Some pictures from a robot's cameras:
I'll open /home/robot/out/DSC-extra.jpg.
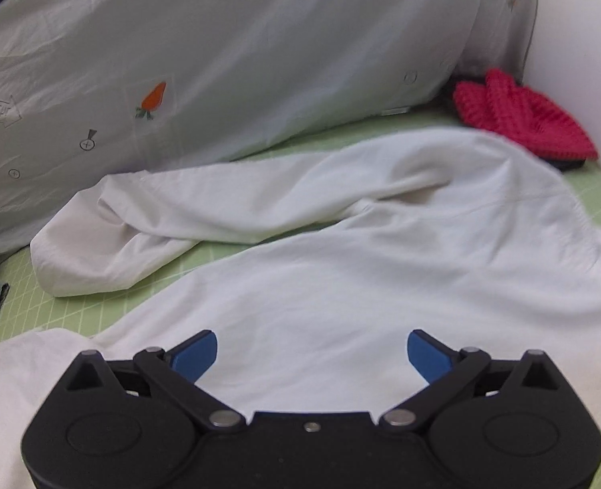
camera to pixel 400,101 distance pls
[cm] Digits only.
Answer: 49.2
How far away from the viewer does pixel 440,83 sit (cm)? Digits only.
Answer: 47.4
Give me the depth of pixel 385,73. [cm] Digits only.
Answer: 42.4
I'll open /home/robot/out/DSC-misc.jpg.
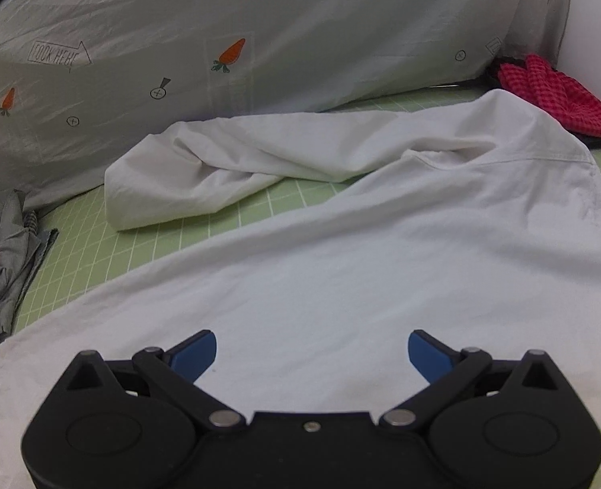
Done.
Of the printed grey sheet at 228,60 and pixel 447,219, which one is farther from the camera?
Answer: printed grey sheet at 228,60
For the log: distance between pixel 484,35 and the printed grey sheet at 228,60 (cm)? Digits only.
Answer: 48.7
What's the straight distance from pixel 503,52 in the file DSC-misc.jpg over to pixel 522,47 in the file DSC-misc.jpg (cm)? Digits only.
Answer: 6.1
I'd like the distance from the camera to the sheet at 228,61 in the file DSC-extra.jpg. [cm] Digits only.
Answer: 36.2
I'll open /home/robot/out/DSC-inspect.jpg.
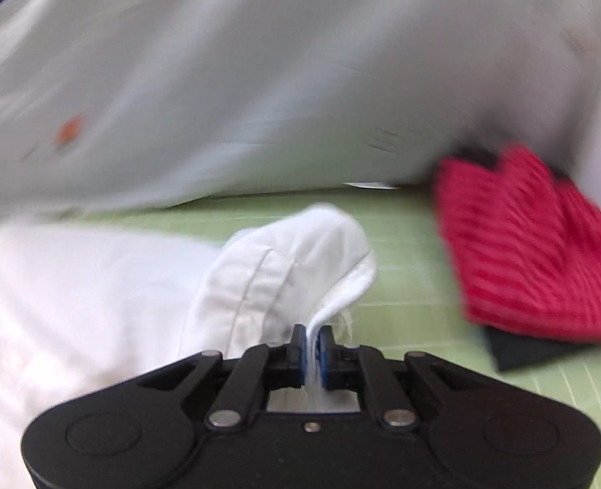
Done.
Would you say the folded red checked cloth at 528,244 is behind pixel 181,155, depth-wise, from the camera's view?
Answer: no
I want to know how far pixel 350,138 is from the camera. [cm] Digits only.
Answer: 32.1
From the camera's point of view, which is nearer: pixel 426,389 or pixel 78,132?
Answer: pixel 426,389
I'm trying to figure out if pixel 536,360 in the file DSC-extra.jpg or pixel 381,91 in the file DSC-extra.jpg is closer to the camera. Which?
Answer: pixel 536,360 in the file DSC-extra.jpg
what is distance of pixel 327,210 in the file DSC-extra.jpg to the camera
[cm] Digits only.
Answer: 29.9
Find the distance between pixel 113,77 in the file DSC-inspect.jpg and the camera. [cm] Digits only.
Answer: 26.9
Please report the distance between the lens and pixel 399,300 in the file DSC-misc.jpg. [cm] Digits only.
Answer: 23.0
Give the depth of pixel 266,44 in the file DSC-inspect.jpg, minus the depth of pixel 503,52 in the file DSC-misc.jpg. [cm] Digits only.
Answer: -18.4
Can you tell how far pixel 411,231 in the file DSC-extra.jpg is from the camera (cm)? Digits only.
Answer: 27.0
